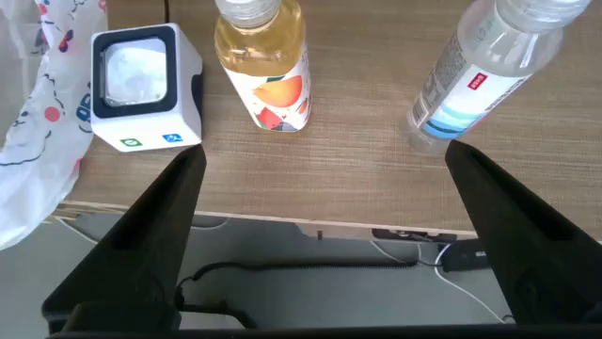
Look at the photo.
As seen in the photo, which lies farther from the camera: the scanner seen at (141, 85) or the yellow drink bottle seen at (268, 65)? Use a full sentence. Seen from the camera, of the scanner seen at (141, 85) and the yellow drink bottle seen at (268, 65) the further one is the scanner.
Please verify whether the lens is less than 200 centimetres from the surface at (258, 230). (Y/N) Y
Tell me how far it is between the surface at (580, 66) and the yellow drink bottle seen at (268, 65). Use a full sentence. distance from the surface at (580, 66) to the yellow drink bottle seen at (268, 65) is roughly 35.7 centimetres
which one is more distant the surface at (580, 66) or the shopping bag seen at (39, 141)
Use a full sentence. From the camera's viewpoint, the farther of the surface at (580, 66) and the shopping bag seen at (39, 141) is the surface at (580, 66).
Estimate depth: the surface at (41, 245). Use a full sentence. Along the camera's viewing axis, the surface at (41, 245) is 107.0 centimetres out.
Do you think the surface at (188, 287) or the surface at (569, 75) is closer to the camera? Use a full sentence. In this photo, of the surface at (188, 287) and the surface at (569, 75), the one closer to the camera is the surface at (569, 75).
If I'm looking through this camera, how far away is the surface at (475, 114)? Use a full sentence. Looking through the camera, the surface at (475, 114) is about 22.2 centimetres away.
What is the Euclidean distance between the scanner seen at (141, 85) and the shopping bag seen at (39, 141)? Use a full sentence. Going straight from the scanner seen at (141, 85) to the shopping bag seen at (39, 141) covers 10.2 centimetres.
